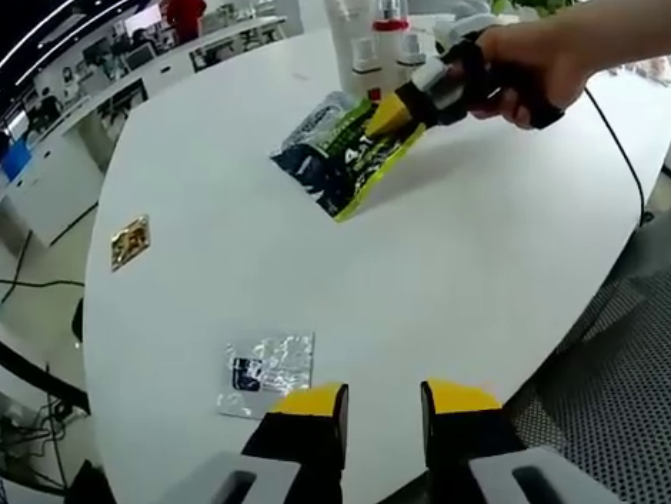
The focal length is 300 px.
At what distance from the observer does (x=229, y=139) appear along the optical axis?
0.403m

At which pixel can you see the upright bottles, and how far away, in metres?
[370,24], 0.264 metres

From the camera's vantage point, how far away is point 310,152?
30.5 cm

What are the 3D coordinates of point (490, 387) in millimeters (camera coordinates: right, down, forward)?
(89, 83, 150)

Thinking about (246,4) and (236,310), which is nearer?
(236,310)

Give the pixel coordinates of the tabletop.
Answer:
[481,256]

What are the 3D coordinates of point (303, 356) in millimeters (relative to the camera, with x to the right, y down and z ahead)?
(-22, 67, 188)

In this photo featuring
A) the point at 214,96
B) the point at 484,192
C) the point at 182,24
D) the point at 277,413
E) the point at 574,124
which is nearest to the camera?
the point at 277,413

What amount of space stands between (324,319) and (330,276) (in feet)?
0.114

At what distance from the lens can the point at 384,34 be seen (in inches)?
10.62

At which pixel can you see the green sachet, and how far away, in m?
[339, 152], 0.285 m

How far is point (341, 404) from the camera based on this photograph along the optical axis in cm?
9.3

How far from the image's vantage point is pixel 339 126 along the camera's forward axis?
300 mm

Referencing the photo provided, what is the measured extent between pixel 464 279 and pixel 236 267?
0.181 meters

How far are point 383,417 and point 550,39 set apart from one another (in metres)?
0.301

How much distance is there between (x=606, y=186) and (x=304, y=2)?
278.3 centimetres

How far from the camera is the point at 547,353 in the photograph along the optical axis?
152 mm

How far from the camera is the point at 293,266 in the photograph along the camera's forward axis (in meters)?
0.235

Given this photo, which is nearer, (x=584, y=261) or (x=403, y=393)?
(x=403, y=393)

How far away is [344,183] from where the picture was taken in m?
0.269
